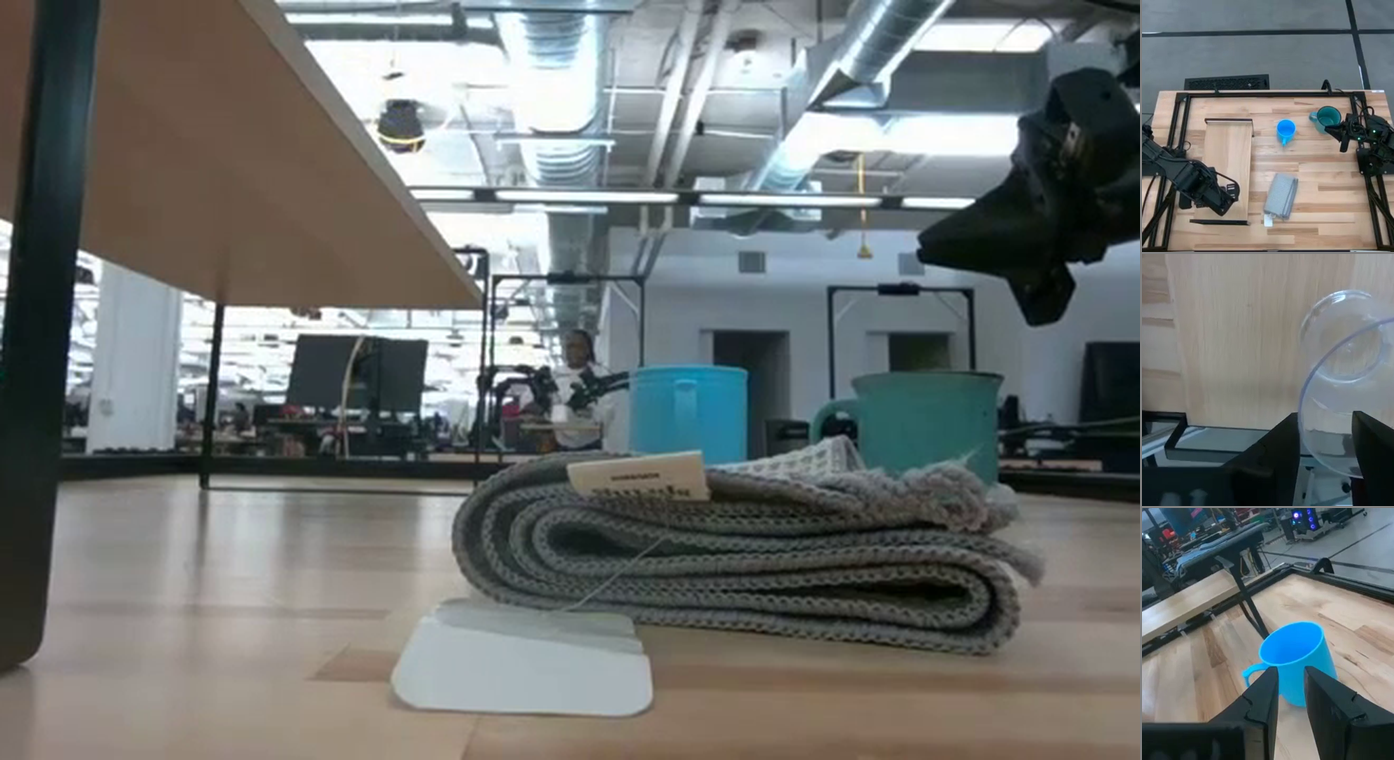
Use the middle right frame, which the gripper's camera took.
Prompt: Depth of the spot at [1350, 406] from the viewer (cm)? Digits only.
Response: 16.4

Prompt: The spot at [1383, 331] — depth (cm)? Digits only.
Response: 14.5

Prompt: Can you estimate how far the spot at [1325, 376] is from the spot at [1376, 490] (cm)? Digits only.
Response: 9.6

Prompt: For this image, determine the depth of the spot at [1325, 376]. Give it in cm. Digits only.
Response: 16.0

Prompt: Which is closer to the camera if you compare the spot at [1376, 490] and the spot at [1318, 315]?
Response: spot at [1376, 490]

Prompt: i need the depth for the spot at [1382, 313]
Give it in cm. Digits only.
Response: 13.7

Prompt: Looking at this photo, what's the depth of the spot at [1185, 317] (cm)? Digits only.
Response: 15.2

